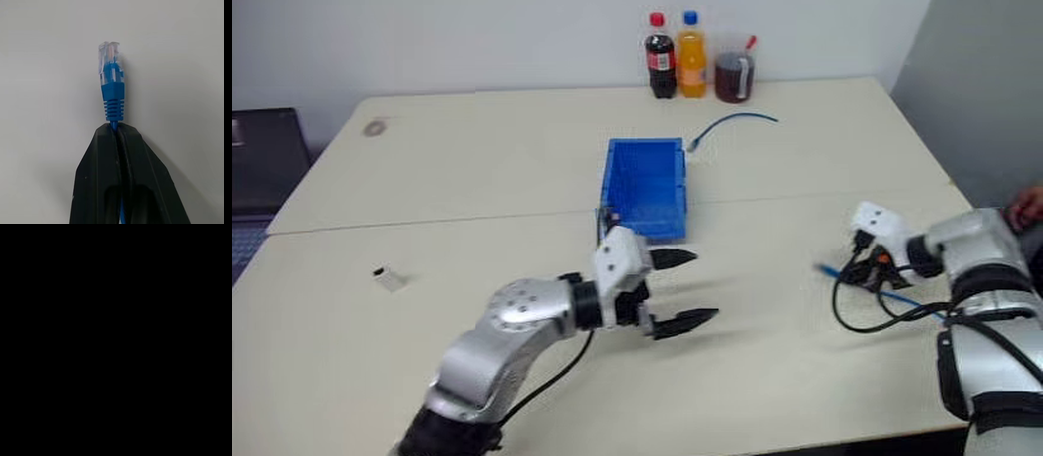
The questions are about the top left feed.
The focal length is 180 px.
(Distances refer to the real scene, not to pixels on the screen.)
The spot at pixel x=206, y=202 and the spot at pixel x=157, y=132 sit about 4.1 centimetres from each other.
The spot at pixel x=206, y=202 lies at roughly 9.3 centimetres from the camera.
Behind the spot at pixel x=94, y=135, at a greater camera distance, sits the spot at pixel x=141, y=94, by 2.0 centimetres.
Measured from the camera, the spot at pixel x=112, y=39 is 10.2 centimetres away.
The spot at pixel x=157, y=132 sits 9.7 centimetres from the camera.
